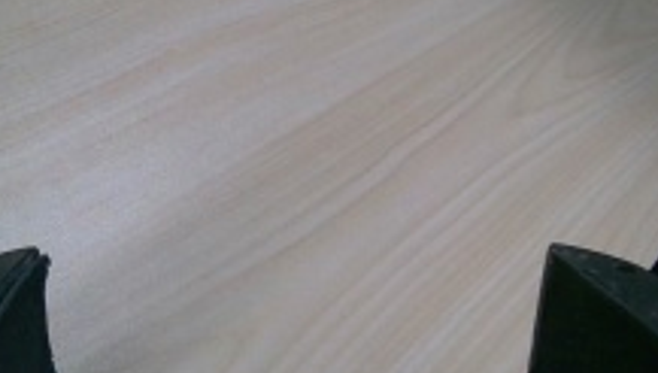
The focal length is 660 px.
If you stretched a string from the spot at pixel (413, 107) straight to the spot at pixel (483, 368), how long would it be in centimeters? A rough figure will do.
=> Roughly 9 centimetres.
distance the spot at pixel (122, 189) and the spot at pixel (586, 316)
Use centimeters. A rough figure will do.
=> Roughly 11 centimetres.
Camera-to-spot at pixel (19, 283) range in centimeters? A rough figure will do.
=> Roughly 8 centimetres.
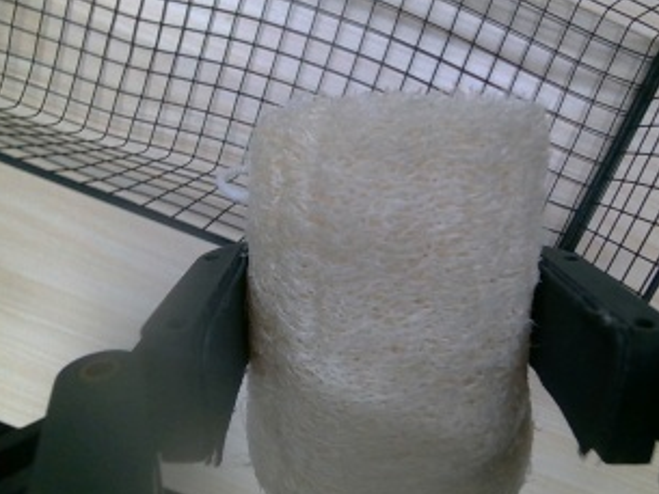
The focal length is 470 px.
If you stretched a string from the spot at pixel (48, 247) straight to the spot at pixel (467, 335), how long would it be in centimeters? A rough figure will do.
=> Roughly 28 centimetres.
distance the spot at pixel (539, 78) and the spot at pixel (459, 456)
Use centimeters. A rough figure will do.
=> Roughly 20 centimetres.
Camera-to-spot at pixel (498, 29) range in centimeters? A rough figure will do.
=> Roughly 22 centimetres.
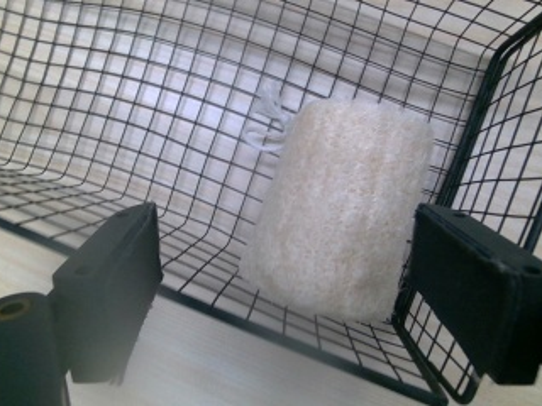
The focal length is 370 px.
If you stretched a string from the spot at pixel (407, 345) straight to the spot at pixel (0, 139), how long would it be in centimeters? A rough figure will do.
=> Roughly 25 centimetres.
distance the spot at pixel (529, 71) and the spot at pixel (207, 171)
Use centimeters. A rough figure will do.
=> Roughly 17 centimetres.
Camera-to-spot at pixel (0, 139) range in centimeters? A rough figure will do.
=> Roughly 22 centimetres.
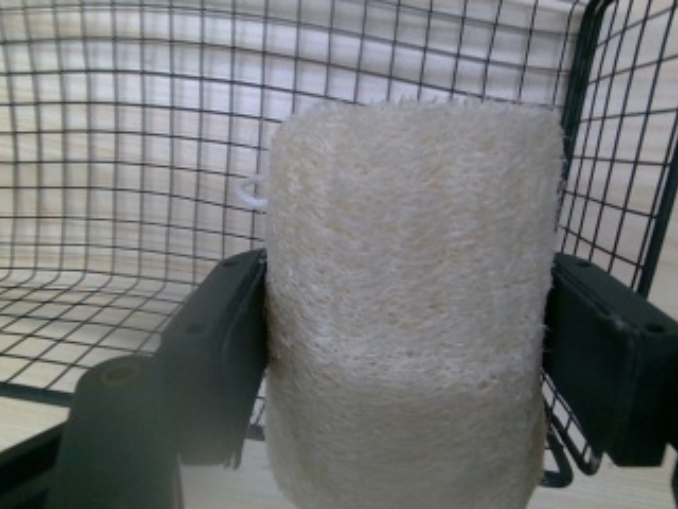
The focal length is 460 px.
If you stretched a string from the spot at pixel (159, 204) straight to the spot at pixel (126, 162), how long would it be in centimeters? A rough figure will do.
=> Roughly 2 centimetres.
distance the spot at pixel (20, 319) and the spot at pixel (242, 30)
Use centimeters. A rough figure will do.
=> Roughly 18 centimetres.
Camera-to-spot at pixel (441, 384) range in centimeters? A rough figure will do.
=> Roughly 7 centimetres.
